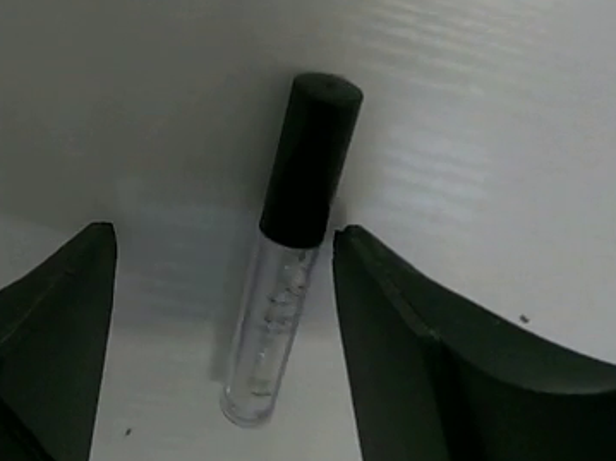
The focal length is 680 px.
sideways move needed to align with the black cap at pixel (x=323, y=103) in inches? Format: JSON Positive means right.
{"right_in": 0.8}
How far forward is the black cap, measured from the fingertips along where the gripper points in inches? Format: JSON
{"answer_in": 0.2}
